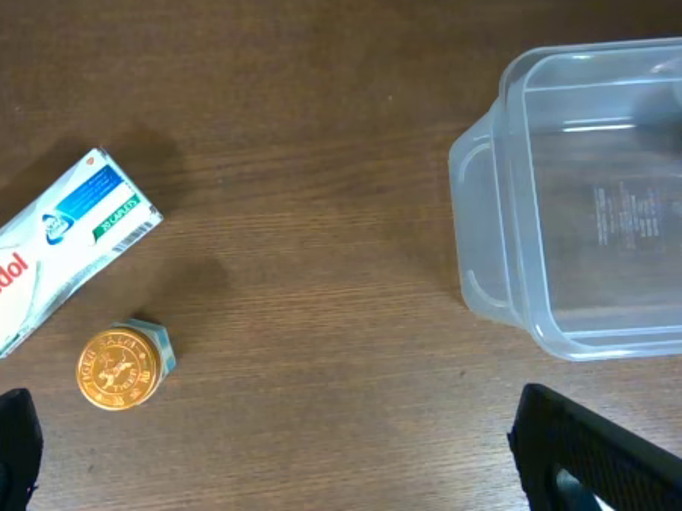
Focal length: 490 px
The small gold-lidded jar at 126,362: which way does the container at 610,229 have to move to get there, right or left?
left
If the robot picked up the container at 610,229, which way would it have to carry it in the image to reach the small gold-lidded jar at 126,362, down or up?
down
